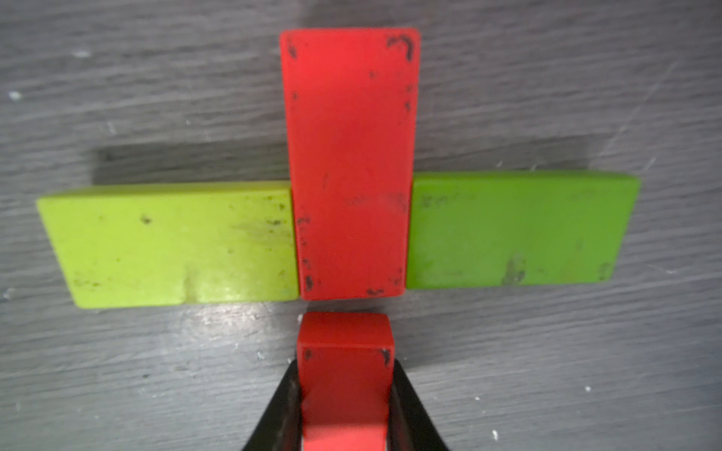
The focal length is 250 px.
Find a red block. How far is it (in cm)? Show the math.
Position in the image: (342, 254)
Endpoints: (290, 165), (412, 161)
Size in the image = √((412 − 290)² + (165 − 161)²) = 122 px
Actual size ≈ 2.9 cm
Depth = focal length × actual size ÷ size in the image = 250 × 2.9 ÷ 122 = 5.9 cm
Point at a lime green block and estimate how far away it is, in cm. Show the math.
Position in the image: (184, 243)
Endpoints: (54, 249), (293, 238)
Size in the image = √((293 − 54)² + (249 − 238)²) = 239 px
Actual size ≈ 6.1 cm
Depth = focal length × actual size ÷ size in the image = 250 × 6.1 ÷ 239 = 6.4 cm
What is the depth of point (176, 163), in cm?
7.2
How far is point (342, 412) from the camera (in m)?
0.08
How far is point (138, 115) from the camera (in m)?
0.07
